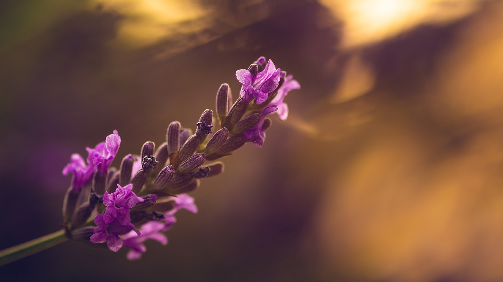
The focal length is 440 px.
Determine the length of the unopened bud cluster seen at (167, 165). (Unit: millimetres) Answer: about 43 mm
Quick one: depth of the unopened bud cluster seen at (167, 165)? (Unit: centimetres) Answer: about 7.3 cm
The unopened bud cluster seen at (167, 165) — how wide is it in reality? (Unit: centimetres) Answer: about 1.8 cm
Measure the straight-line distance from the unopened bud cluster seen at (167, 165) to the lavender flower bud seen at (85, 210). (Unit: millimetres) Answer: about 15 mm
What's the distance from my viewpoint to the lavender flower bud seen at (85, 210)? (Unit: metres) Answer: about 0.072 m
